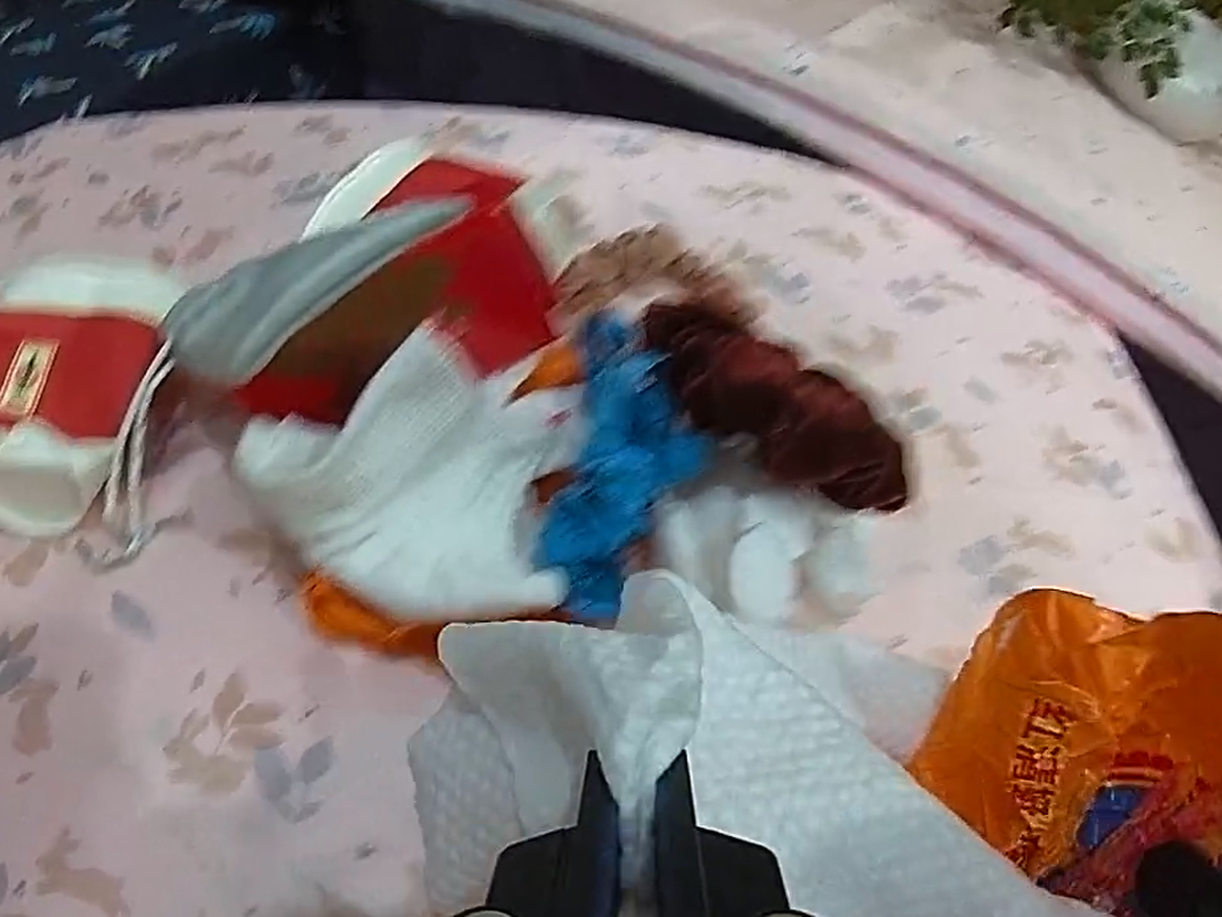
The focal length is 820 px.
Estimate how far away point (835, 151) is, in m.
0.408
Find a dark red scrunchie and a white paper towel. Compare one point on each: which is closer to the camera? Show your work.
Dark red scrunchie: at (815, 431), depth ≈ 19.7 cm
White paper towel: at (792, 731), depth ≈ 12.3 cm
Comparison: 12.3 < 19.7
Closer: white paper towel
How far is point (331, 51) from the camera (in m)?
0.576
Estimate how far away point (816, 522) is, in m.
0.216
